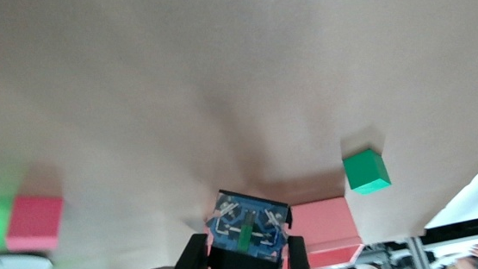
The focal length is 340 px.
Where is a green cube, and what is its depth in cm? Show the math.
Pixel: (365, 168)
Edge pixels: (359, 153), (373, 191)
Apparent span = √((373 - 359)² + (191 - 153)²) = 40 px
Actual span ≈ 6.4 cm
Distance from the camera = focal length · actual span / apparent span = 340 · 6.4 / 40 = 54.4 cm
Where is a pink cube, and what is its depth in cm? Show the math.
Pixel: (34, 224)
Edge pixels: (33, 250), (35, 197)
Apparent span = √((35 - 33)² + (250 - 197)²) = 53 px
Actual span ≈ 7.6 cm
Distance from the camera = focal length · actual span / apparent span = 340 · 7.6 / 53 = 48.8 cm
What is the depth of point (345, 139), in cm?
46.7
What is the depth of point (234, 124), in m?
0.388
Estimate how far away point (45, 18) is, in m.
0.231
